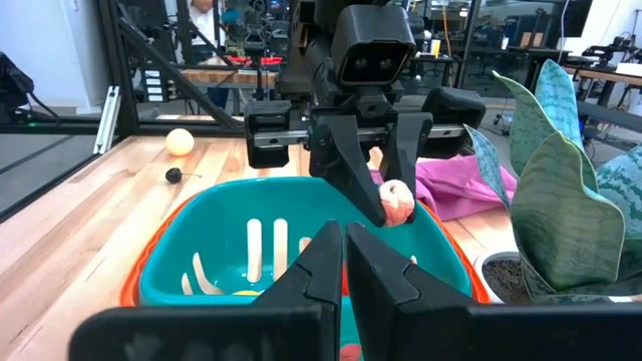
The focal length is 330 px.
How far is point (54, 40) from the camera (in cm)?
329.7
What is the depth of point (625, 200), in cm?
19.8
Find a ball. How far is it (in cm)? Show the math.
Location: (179, 140)
Opposite edges: (169, 152), (189, 132)
Span in the image = √((189 − 169)² + (152 − 132)²) = 28 px
Actual span ≈ 5.2 cm
Distance = focal length × actual span ÷ span in the image = 330 × 5.2 ÷ 28 = 61.3 cm
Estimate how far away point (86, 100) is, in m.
3.553
